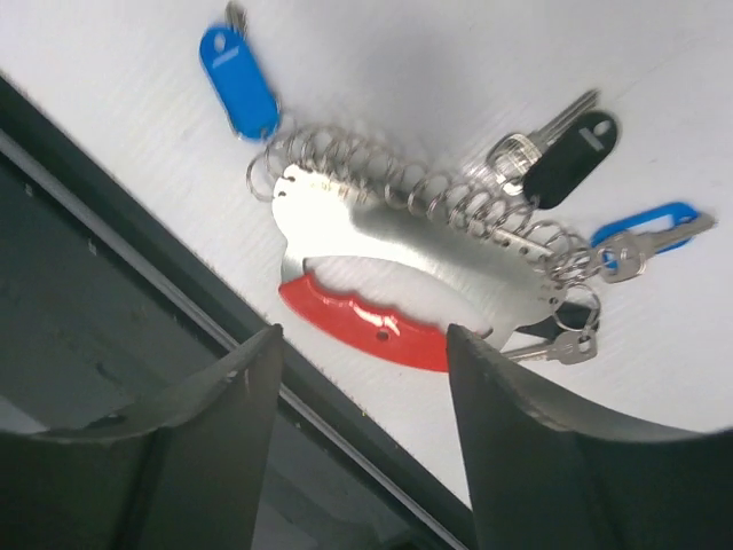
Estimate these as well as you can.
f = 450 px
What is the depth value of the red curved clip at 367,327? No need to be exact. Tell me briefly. 0.24 m from the camera.
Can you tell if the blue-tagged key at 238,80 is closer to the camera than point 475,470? nope
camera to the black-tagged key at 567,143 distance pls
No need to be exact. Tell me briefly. 0.19 m or so.
